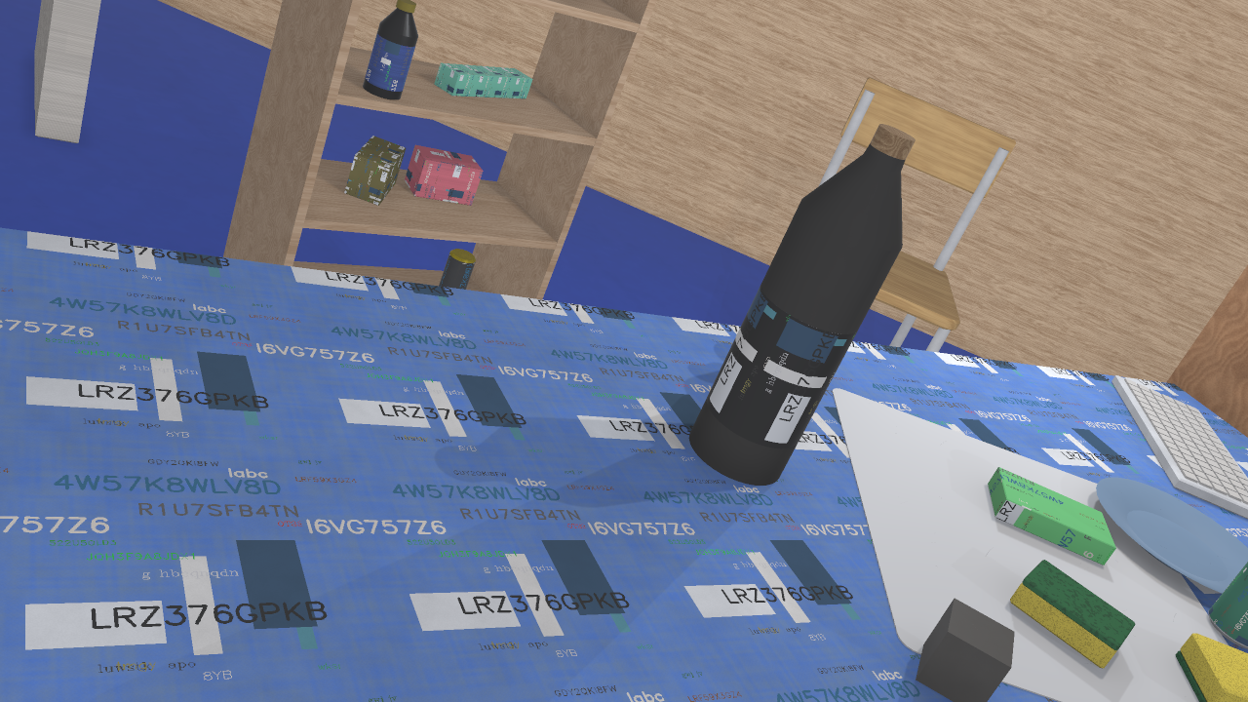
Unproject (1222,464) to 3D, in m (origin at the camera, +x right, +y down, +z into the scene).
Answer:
(0.761, 0.144, 1.378)

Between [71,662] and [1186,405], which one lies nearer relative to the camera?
[71,662]

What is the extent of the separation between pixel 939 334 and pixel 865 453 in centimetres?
168.0

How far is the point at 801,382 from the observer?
2.887ft

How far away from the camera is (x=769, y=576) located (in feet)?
2.680

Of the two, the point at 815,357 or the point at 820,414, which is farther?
the point at 820,414

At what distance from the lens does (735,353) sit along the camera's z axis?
0.904m

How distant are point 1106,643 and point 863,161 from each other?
0.432 m

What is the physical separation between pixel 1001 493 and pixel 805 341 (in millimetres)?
325

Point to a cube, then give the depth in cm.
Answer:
(965, 655), 75.1 cm

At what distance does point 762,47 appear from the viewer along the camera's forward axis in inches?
144.21

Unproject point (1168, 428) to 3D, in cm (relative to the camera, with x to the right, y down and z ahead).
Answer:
(71.4, 10.2, 142.2)

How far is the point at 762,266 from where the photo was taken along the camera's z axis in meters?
3.915

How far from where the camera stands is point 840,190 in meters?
0.833

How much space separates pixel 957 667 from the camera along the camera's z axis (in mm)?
756

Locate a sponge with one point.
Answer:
[1072, 613]

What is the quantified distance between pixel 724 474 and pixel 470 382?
8.99 inches

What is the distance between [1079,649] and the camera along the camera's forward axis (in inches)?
34.73

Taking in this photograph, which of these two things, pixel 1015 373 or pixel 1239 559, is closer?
pixel 1239 559
